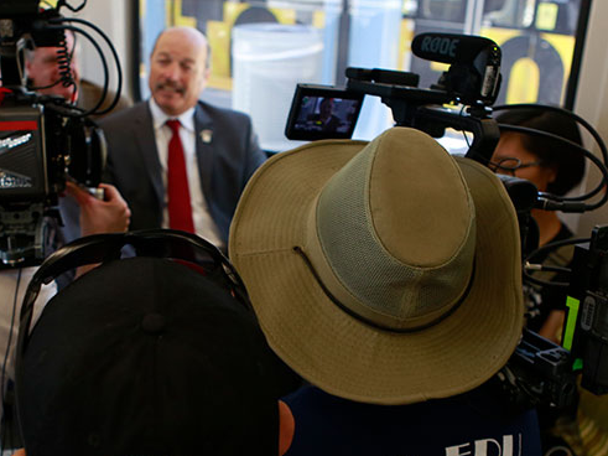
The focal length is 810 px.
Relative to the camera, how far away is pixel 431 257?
1095 millimetres

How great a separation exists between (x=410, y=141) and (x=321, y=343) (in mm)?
315

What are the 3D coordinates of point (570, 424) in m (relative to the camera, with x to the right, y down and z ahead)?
(0.69, 0.52, 2.18)

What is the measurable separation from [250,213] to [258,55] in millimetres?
2883

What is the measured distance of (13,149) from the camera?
1.47m

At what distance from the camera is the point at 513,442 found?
4.02ft

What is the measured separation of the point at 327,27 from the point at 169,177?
1225 millimetres

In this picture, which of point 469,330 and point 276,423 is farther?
point 469,330

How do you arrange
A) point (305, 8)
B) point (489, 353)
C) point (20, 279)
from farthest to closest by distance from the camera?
point (305, 8) > point (20, 279) > point (489, 353)

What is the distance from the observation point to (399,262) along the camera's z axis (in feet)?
3.54

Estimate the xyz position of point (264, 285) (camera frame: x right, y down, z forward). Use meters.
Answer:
(-0.06, 0.09, 1.29)

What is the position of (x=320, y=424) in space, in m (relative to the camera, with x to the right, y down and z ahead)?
(0.02, 0.28, 1.15)

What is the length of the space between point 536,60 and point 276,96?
1.35 metres

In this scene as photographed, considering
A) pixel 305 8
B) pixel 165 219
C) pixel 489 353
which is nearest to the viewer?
pixel 489 353

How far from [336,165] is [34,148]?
562 millimetres

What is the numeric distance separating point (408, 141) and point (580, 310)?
0.45 m

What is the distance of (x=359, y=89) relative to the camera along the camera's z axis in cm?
160

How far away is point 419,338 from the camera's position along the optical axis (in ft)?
3.94

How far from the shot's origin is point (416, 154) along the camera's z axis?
1.15 m

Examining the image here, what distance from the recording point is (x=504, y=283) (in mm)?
1286

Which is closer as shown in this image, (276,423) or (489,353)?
(276,423)

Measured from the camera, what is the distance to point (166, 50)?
3.31 metres
